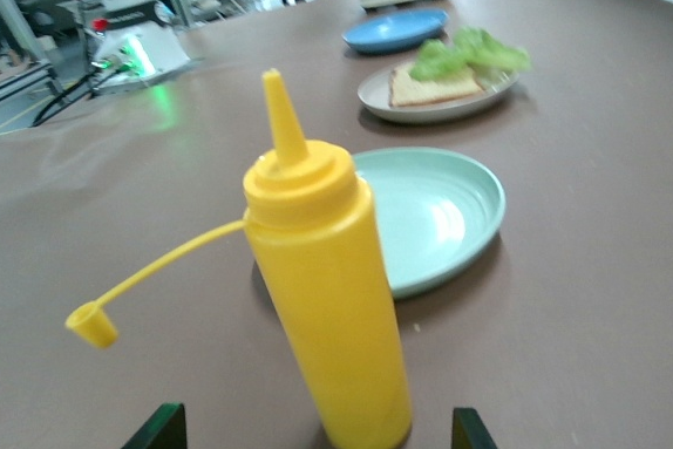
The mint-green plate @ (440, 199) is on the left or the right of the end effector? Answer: Right
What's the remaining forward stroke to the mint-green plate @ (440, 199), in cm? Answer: About 23.1 centimeters
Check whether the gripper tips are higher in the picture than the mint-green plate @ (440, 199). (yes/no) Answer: No
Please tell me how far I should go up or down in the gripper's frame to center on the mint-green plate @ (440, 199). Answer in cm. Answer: Up 7.7 centimeters
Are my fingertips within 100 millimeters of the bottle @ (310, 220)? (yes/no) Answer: Yes
